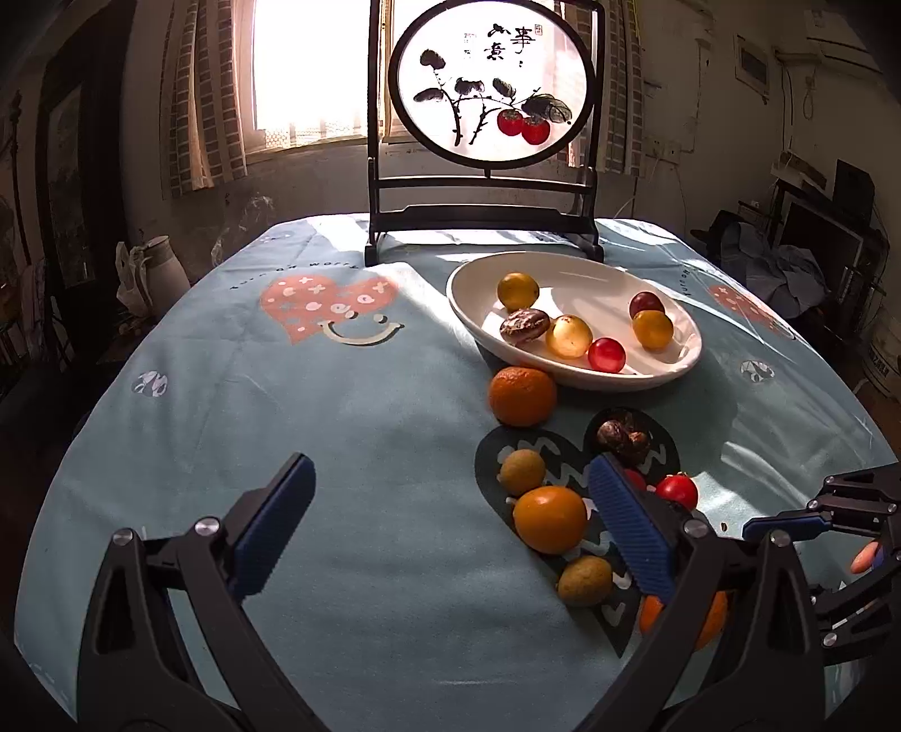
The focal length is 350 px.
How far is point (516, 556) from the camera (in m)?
0.158
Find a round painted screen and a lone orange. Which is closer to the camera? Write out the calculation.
Round painted screen: at (490, 96), depth ≈ 39.8 cm
Lone orange: at (522, 396), depth ≈ 21.3 cm
Depths: 21.3 < 39.8
Closer: lone orange
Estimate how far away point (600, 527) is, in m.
0.169
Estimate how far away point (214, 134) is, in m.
0.730
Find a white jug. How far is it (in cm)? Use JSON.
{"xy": [164, 271], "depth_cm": 66.1}
